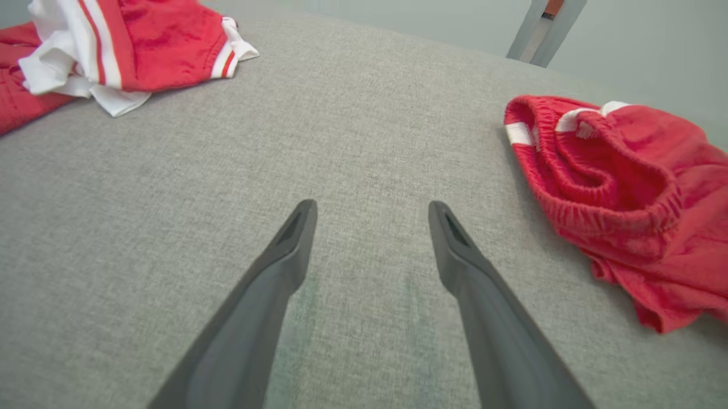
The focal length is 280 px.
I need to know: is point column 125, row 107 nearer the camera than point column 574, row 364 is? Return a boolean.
false

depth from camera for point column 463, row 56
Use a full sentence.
The distance from the camera to point column 463, row 56 is 12.4 in.

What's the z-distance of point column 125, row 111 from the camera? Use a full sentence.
The range from the camera to point column 125, row 111 is 7.1 in.

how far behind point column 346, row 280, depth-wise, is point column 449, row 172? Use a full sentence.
The difference in camera distance, point column 449, row 172 minus point column 346, row 280, is 1.8 in.

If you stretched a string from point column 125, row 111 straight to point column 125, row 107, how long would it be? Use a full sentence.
A string stretched from point column 125, row 111 to point column 125, row 107 would measure 0.1 in.

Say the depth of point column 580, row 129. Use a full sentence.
The camera is separated from point column 580, row 129 by 6.7 in.

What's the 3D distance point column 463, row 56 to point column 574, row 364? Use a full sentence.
The real-world distance between point column 463, row 56 and point column 574, row 364 is approximately 12.1 in.

